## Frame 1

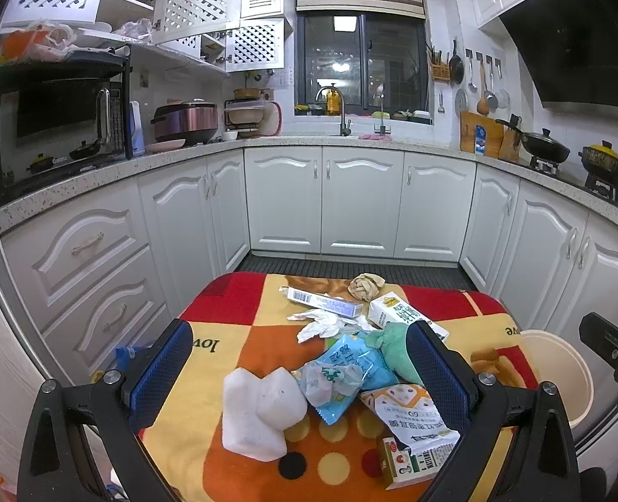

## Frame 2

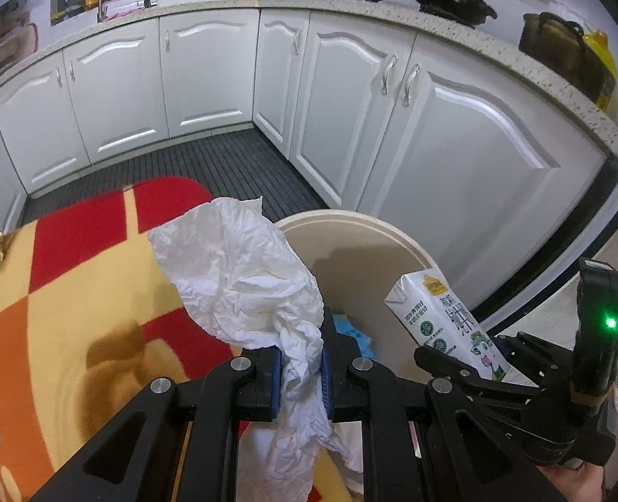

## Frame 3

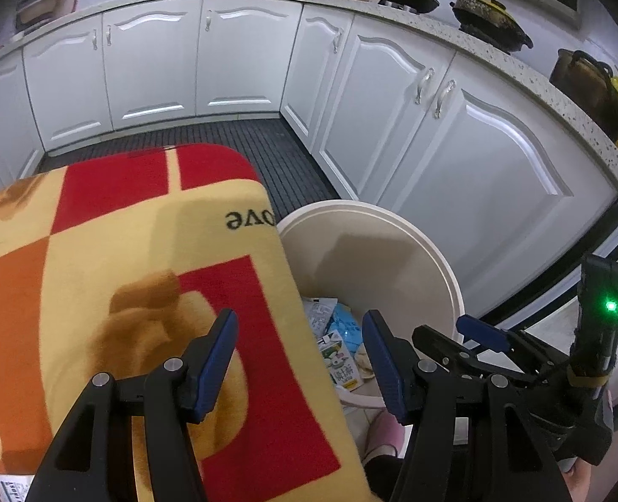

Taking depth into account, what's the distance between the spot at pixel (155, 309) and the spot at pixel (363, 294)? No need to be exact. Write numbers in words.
fifteen inches
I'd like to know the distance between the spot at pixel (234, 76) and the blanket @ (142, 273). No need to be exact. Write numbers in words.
fifty inches
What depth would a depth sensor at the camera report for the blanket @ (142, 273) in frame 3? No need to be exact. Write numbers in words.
six inches
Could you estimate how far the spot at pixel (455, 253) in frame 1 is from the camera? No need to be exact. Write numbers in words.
fifty-nine inches
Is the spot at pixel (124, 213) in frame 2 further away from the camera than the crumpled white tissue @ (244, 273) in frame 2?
yes
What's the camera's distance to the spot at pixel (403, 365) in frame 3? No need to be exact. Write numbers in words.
three inches
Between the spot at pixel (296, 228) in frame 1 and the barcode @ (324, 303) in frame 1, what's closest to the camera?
the barcode @ (324, 303) in frame 1
